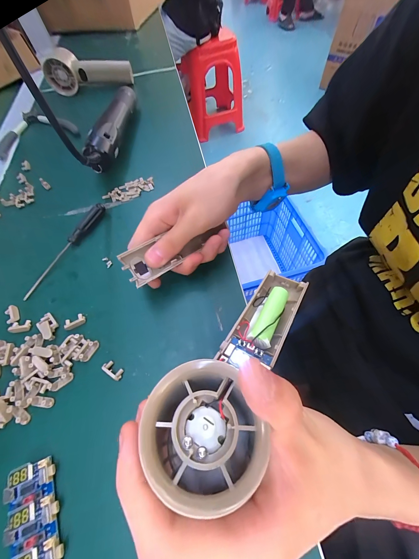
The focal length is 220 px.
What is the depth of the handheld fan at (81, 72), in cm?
44.5
